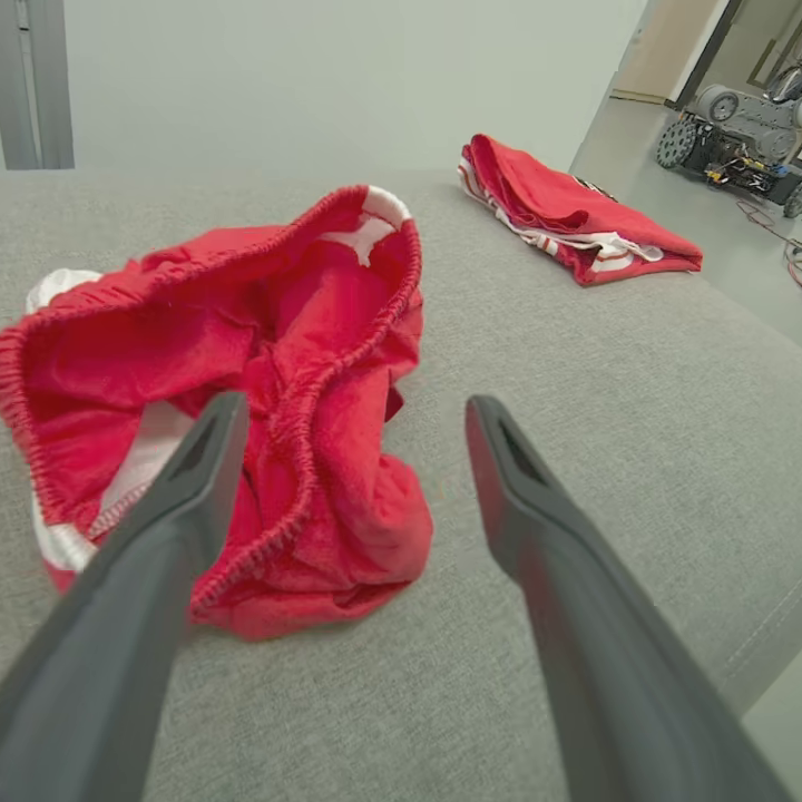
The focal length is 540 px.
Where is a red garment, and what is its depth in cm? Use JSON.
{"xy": [271, 310], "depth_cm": 22.2}
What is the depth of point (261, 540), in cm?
14.7
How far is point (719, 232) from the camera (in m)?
1.947
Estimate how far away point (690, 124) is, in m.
2.297
